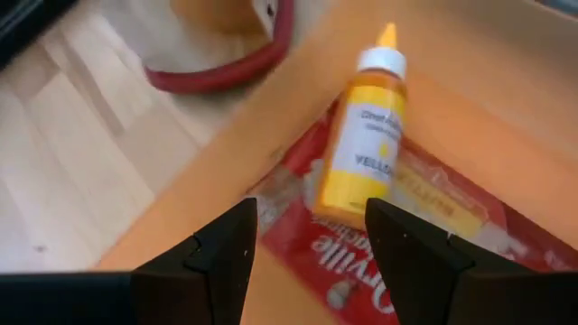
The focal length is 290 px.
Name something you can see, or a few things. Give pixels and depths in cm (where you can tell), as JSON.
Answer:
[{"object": "red snack packet", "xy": [361, 244]}, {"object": "small yellow squeeze bottle", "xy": [366, 135], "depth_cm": 14.3}]

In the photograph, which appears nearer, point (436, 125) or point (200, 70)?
point (436, 125)

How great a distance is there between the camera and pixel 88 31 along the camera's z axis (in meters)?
0.27

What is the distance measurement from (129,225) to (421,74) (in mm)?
224

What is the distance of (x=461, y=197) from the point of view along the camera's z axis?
0.508 ft

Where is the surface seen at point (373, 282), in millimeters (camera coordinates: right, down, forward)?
(44, 62, 150)

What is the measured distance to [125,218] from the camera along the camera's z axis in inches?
8.27

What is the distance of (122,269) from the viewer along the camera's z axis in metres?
0.20

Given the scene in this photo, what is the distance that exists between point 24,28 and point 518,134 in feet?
1.37

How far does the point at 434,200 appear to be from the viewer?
0.514 ft

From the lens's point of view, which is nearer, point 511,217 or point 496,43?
point 511,217

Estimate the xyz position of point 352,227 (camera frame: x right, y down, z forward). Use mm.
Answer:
(34, 35, 153)

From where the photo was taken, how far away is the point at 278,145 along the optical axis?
19.4 centimetres

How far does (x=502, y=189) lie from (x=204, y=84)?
0.19m

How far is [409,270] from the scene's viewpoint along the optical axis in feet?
0.25

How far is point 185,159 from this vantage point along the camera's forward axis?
21.3cm

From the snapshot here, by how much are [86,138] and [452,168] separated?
26.9cm

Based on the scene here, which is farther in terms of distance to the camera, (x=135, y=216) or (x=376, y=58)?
(x=135, y=216)
